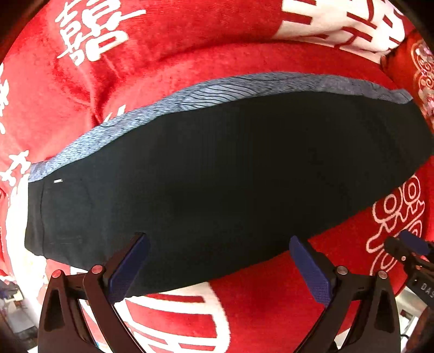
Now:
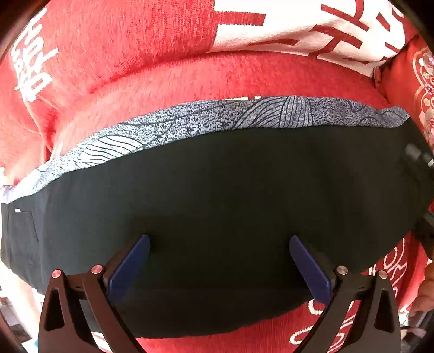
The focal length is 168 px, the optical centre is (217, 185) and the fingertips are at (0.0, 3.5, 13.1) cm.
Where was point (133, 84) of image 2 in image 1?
[205, 56]
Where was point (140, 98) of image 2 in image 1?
[221, 67]
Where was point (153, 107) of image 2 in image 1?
[237, 75]
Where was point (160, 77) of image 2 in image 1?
[232, 54]
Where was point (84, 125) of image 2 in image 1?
[156, 87]
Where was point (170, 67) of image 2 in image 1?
[238, 47]
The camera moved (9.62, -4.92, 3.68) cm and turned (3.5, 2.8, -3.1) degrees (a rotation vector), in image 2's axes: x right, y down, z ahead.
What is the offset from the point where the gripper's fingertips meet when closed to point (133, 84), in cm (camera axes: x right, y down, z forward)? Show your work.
Same point in image 1: (205, 56)
Lens distortion: too large to triangulate
Estimated depth: about 16.9 cm
Right of the camera: about -11.0 cm
Down from the camera: about -13.1 cm
From the fingertips = (right, down, depth) - fingertips = (-11.0, -13.1, 16.9) - (0.0, 3.5, 13.1) = (-11.0, -16.6, 3.8) cm
Between the fingers? no
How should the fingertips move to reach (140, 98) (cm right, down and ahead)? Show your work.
Same point in image 1: (221, 67)
Lens distortion: too large to triangulate
Estimated depth: about 16.5 cm
Right of the camera: about -9.2 cm
Down from the camera: about -10.3 cm
From the fingertips = (right, down, depth) - fingertips = (-9.2, -10.3, 16.5) - (0.0, 3.5, 13.1) = (-9.2, -13.8, 3.4) cm
Between the fingers? no
